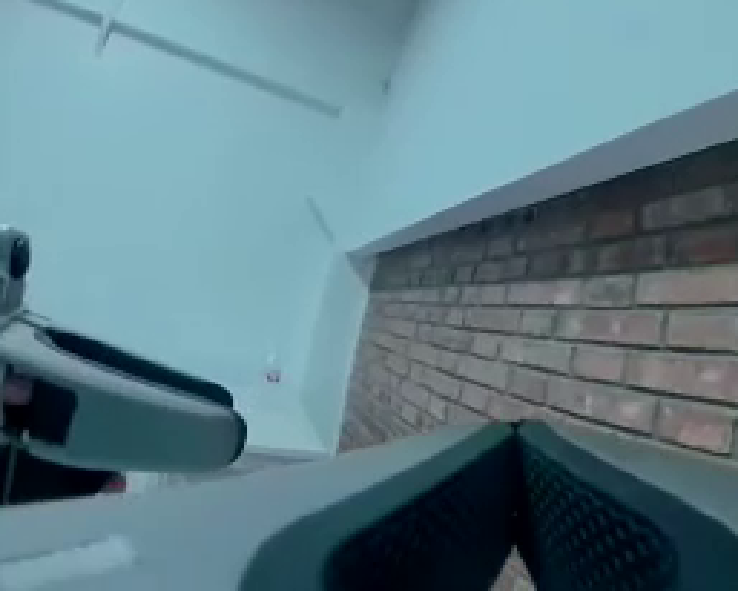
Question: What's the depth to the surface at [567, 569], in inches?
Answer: 3.4 inches

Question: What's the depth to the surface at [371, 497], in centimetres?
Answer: 8.5 centimetres

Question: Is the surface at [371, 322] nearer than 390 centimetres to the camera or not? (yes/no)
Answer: yes

